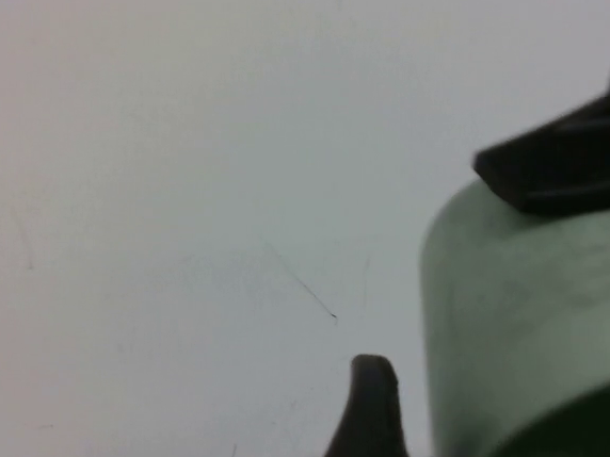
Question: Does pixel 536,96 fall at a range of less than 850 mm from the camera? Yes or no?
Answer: Yes.

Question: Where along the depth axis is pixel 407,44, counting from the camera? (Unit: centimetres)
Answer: Approximately 54.8 cm.

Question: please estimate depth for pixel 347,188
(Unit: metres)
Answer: I'd estimate 0.569 m.

